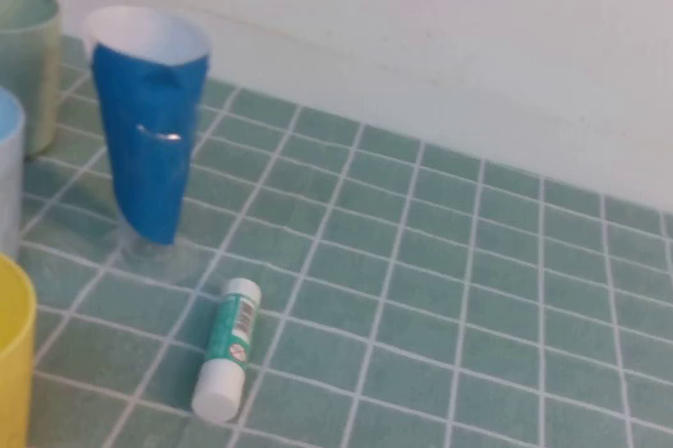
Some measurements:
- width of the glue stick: 19 mm.
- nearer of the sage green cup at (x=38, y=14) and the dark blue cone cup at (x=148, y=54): The dark blue cone cup.
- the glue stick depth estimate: 346 mm.
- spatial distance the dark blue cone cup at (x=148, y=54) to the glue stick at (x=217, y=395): 163 mm.
